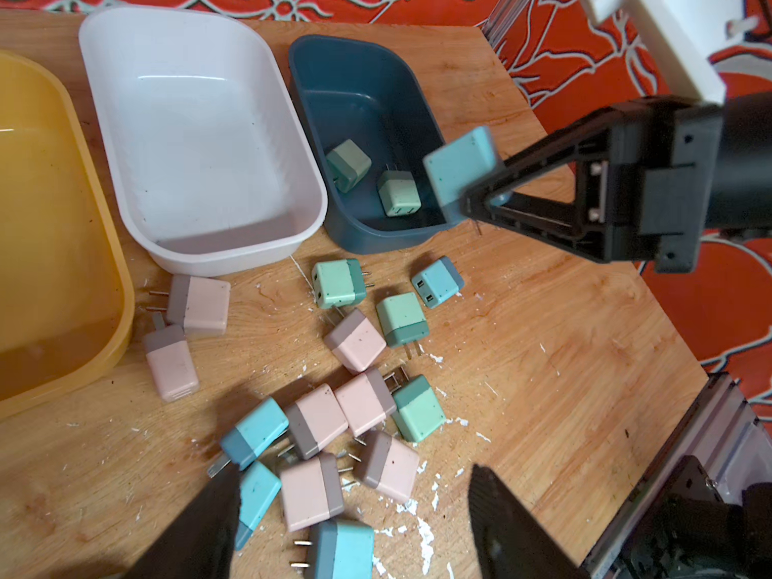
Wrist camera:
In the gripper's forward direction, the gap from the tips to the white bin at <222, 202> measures 10.9 inches.
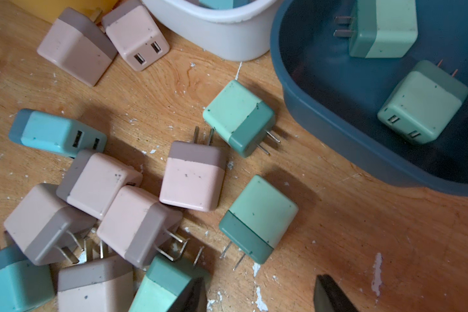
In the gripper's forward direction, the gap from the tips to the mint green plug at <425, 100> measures 3.9 inches.
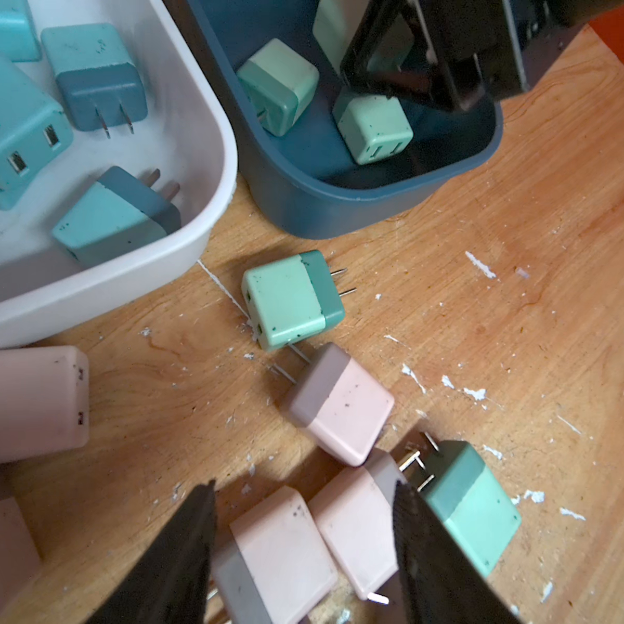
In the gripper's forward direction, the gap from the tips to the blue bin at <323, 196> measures 4.0 inches.
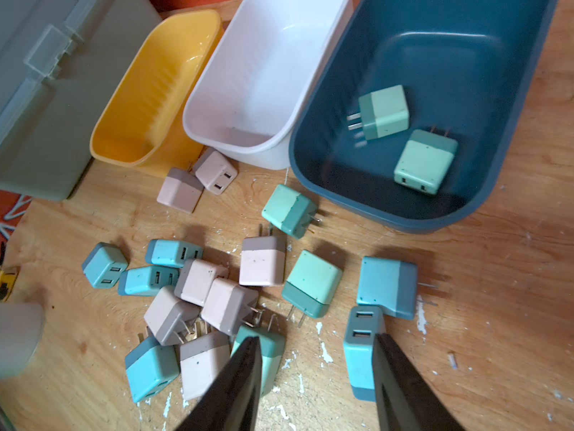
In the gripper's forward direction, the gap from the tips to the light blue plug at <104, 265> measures 7.4 inches.
